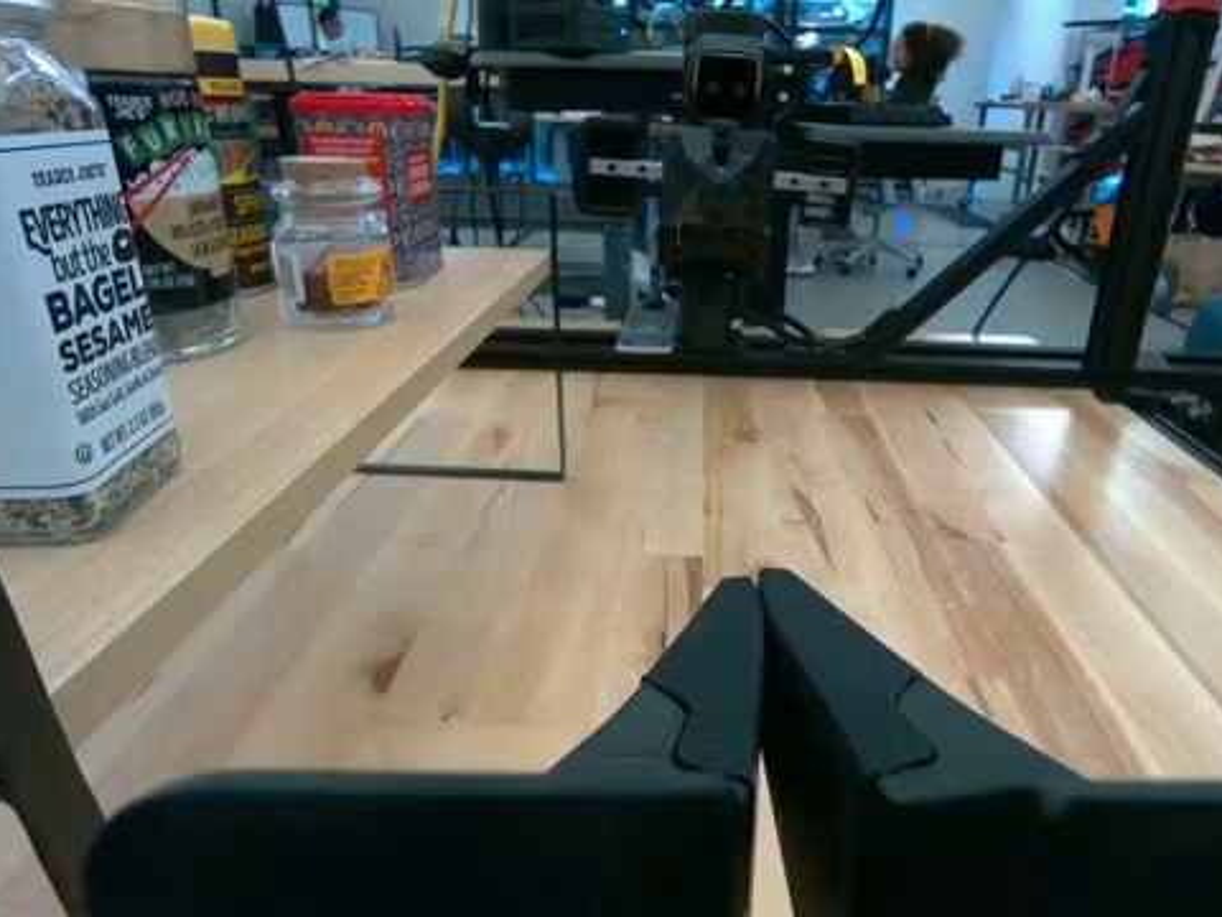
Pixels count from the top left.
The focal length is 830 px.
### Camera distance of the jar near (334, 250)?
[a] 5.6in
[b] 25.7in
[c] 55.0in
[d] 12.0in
d

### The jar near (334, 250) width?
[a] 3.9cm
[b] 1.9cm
a

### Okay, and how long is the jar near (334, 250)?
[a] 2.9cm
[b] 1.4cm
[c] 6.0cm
c

